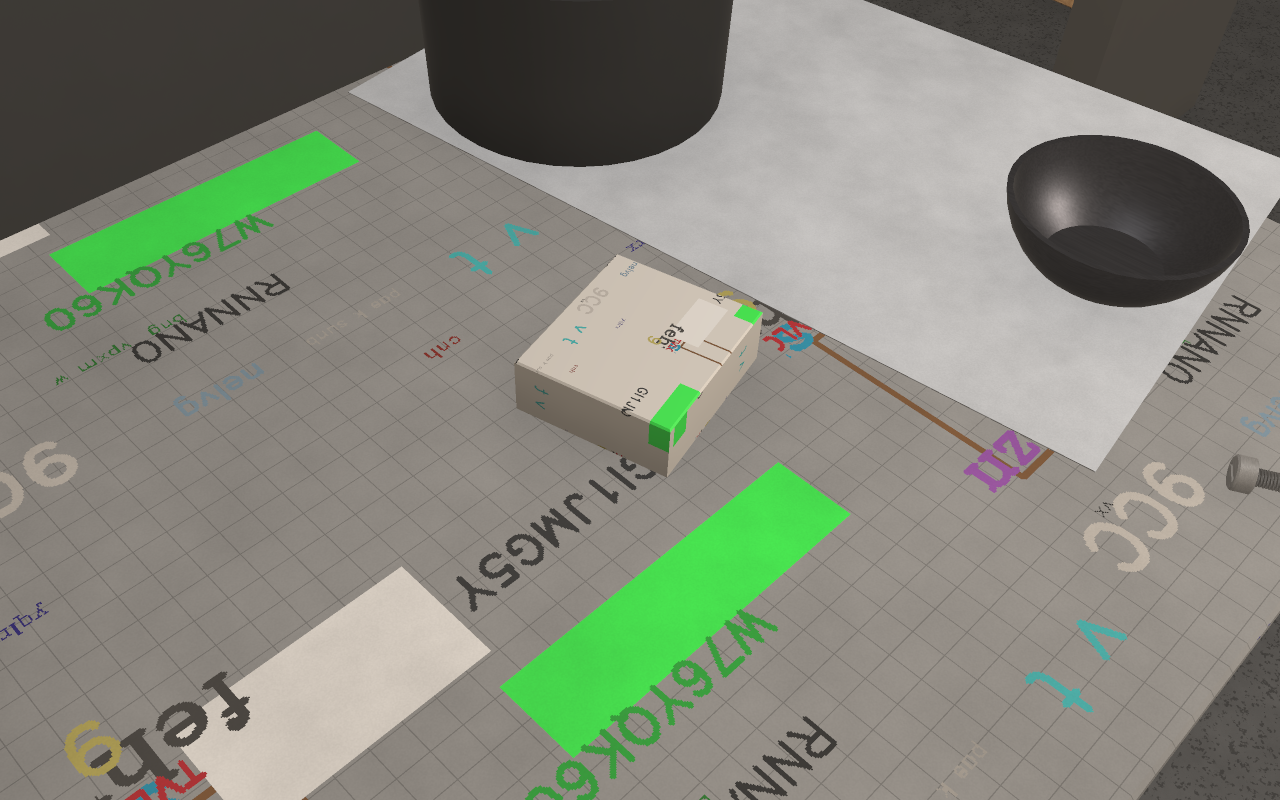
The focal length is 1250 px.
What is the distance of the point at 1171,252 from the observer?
60.8cm

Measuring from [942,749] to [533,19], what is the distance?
37.4 cm

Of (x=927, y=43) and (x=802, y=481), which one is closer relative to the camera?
(x=802, y=481)

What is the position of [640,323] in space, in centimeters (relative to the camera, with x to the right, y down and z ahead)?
(0.0, -3.2, 53.0)

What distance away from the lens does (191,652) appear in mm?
445

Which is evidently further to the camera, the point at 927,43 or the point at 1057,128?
the point at 927,43

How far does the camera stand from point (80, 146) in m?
0.903

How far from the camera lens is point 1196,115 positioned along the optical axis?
7.389 feet

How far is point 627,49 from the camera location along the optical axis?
607 millimetres

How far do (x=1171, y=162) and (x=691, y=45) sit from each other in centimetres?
24.2

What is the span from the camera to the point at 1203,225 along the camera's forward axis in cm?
60.0

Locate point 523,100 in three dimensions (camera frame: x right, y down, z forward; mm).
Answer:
(-58, -150, 627)

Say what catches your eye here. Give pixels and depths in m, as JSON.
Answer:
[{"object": "bowl", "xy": [1123, 219], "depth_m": 0.625}]

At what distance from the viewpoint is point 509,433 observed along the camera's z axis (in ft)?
1.716

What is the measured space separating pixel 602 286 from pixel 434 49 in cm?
19.0

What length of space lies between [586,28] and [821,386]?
0.672 feet

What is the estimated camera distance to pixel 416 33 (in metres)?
1.075

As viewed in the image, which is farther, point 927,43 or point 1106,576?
point 927,43
